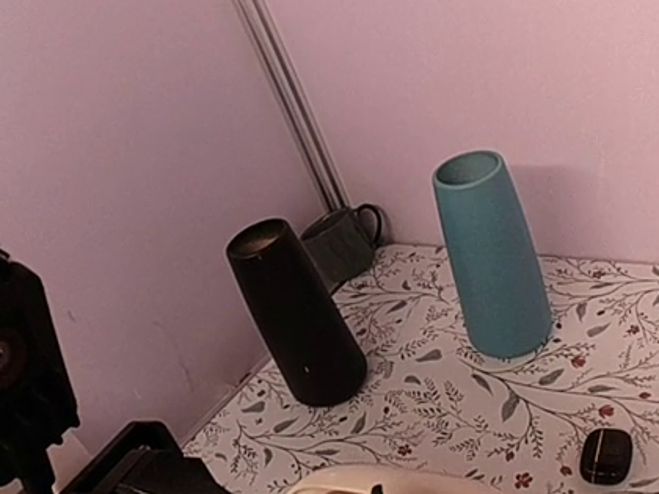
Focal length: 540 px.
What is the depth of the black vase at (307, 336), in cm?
61.4
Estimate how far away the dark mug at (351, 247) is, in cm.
82.6
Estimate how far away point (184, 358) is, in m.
0.712
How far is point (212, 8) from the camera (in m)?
0.702
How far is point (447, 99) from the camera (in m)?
0.636
